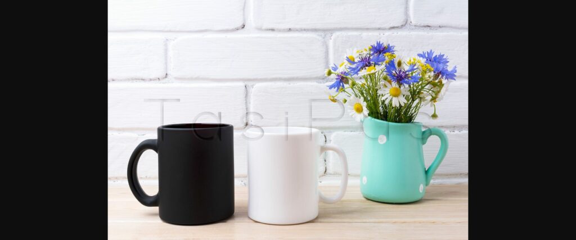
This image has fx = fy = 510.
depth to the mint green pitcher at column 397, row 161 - 55.5 centimetres
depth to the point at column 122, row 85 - 64.7 centimetres
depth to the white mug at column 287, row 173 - 48.9 centimetres
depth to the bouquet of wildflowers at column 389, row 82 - 53.4 centimetres
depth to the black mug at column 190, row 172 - 49.1 centimetres
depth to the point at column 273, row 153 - 48.8 centimetres
